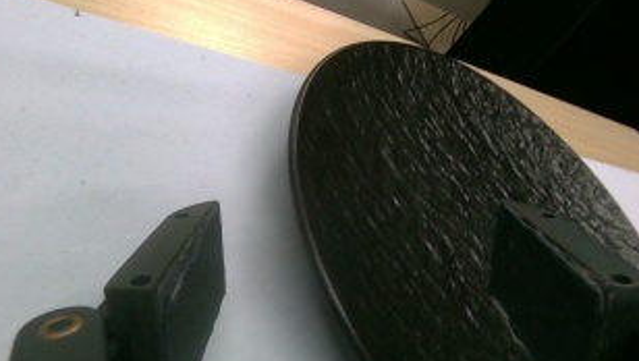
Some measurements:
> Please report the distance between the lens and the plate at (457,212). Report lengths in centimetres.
From the viewpoint of this photo, the plate at (457,212) is 19.0 cm away.
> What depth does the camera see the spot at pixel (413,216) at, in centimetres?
From the lens, the spot at pixel (413,216) is about 17.3 cm away.
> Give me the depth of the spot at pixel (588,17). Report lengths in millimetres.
The estimated depth of the spot at pixel (588,17) from the camera is 1269 mm.
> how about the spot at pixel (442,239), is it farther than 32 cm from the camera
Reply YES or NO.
NO
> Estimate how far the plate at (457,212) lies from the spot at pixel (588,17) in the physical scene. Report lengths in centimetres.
Taking depth into account, the spot at pixel (588,17) and the plate at (457,212) are 136.0 cm apart.
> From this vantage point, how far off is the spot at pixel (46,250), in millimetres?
The spot at pixel (46,250) appears at a camera distance of 108 mm.
